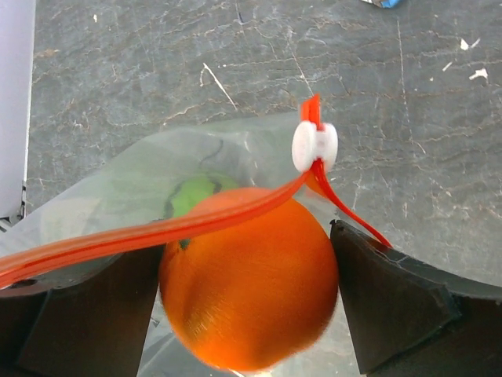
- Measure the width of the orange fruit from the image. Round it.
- 7 cm.
